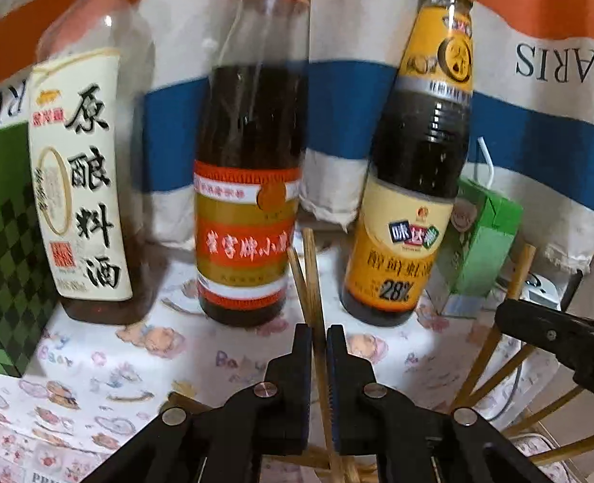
Operator: How far from the camera would you say the yellow label at column 401, row 248 is?
(A) 10.4cm
(B) 17.0cm
Robot: B
Operator: From the baby-print cloth at column 92, row 382, how far is the yellow label at column 401, row 248?
(A) 10.0cm
(B) 21.7cm
(C) 47.1cm
(D) 4.6cm
Robot: B
Operator: distance from camera to the baby-print cloth at column 92, row 382?
(A) 14.0cm
(B) 20.6cm
(C) 30.3cm
(D) 9.5cm
Robot: A
Operator: In this photo, does the spot at column 314, row 300 lie less than 6cm from the point the shot was taken from?
(A) Yes
(B) No
Robot: B
Operator: depth of the white label at column 78, row 177
(A) 6.8cm
(B) 19.9cm
(C) 11.7cm
Robot: C
Operator: Depth reading at the spot at column 229, row 94?
(A) 12.9cm
(B) 19.2cm
Robot: A
